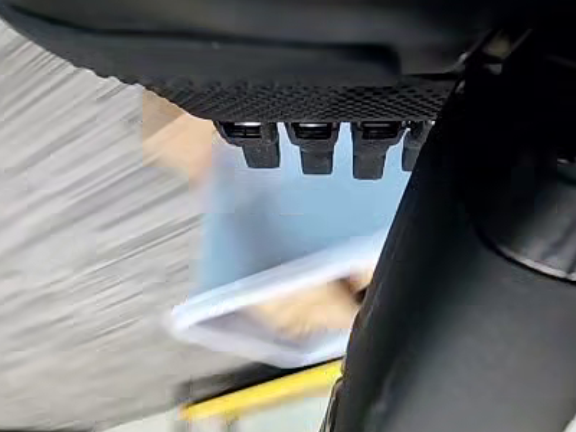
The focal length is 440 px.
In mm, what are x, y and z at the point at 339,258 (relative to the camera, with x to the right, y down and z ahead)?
(51, 42, 422)

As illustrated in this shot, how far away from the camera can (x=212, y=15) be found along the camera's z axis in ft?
0.186

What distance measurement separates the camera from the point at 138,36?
0.064 metres

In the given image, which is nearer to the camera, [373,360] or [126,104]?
[373,360]

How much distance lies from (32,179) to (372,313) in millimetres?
1146

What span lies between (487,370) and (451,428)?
0.047 ft

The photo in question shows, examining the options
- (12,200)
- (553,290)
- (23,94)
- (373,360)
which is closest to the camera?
(553,290)

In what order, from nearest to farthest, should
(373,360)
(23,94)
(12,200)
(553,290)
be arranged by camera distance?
(553,290), (373,360), (23,94), (12,200)

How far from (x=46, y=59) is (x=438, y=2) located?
0.888 meters

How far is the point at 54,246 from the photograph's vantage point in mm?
1322

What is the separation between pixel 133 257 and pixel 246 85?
55.83 inches

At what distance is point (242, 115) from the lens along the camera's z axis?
9.8cm

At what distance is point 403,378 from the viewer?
64 millimetres

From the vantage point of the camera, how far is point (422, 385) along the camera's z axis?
63mm

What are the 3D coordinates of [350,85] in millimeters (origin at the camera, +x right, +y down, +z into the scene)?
(10, -21, 70)

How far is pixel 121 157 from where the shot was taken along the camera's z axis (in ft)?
3.335

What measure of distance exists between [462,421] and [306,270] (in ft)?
1.216

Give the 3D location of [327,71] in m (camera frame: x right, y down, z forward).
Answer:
(0.006, -0.021, 0.063)

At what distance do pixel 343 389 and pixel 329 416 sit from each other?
0.048 feet

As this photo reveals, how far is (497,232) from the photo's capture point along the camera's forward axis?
0.047 metres

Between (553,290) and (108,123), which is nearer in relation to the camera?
(553,290)

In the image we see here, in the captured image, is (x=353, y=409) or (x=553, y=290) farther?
(x=353, y=409)

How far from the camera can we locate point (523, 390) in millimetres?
57
